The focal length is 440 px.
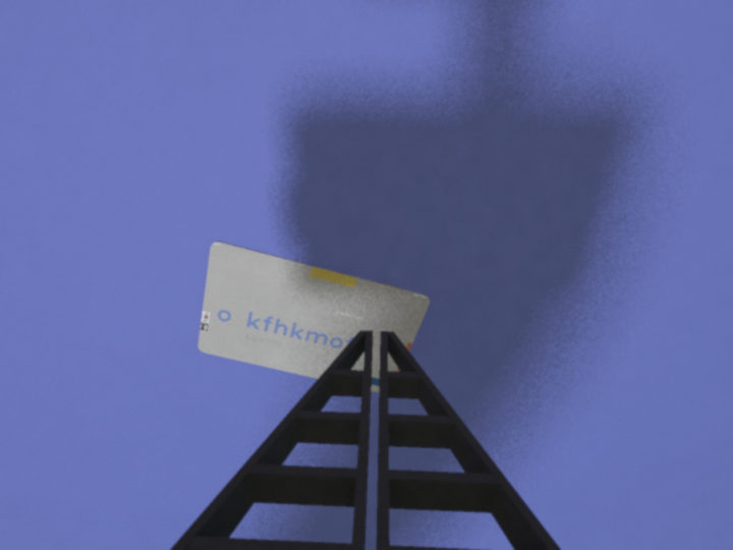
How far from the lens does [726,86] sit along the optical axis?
0.133m

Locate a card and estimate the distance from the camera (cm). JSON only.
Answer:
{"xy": [297, 312], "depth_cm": 17.5}

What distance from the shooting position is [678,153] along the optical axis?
143 mm

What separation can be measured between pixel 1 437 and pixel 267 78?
220 mm

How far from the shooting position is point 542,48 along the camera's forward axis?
0.424ft

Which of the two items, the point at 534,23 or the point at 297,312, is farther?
the point at 297,312

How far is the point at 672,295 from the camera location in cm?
17.0

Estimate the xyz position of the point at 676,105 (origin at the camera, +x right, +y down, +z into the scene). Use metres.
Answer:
(0.096, -0.053, 0.136)

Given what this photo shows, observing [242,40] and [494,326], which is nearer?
[242,40]

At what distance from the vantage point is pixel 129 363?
191 millimetres

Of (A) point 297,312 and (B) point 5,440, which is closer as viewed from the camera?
(A) point 297,312

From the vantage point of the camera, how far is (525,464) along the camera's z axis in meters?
0.219

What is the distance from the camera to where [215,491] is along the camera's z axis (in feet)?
0.766

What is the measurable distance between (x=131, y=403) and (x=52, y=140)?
0.120 metres

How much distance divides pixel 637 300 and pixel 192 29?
0.598 ft

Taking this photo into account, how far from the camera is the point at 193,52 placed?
0.431 feet

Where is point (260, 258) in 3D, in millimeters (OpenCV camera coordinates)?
(-40, -6, 164)
